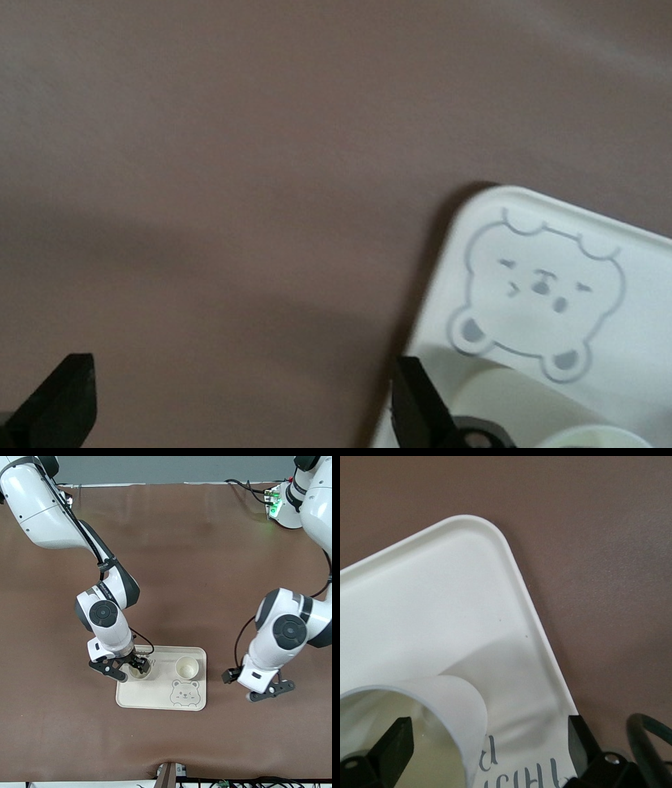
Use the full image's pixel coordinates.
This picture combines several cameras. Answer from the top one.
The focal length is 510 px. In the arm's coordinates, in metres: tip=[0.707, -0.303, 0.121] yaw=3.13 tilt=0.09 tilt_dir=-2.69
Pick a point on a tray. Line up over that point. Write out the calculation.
Tray: pixel (636, 290)
Where the gripper would land: (240, 290)
Error right in the picture ~ 0.239 m
Error up in the picture ~ -0.008 m
Picture right, in the arm's axes = (cos(yaw), sin(yaw)) = (cos(3.13), sin(3.13)) = (-1.000, 0.012)
Picture up, in the arm's axes = (-sin(yaw), cos(yaw)) = (-0.012, -1.000)
Move = error right * picture right + error up * picture up = 0.239 * (-1.000, 0.012) + (-0.008) * (-0.012, -1.000) = (-0.239, 0.011) m
Target = tip + move = (0.707, -0.303) + (-0.239, 0.011) = (0.468, -0.292) m
Length of the move = sqrt((-0.239)**2 + 0.011**2) = 0.239 m
Lined up already (within 0.02 m)? 0.239 >= 0.02, so no
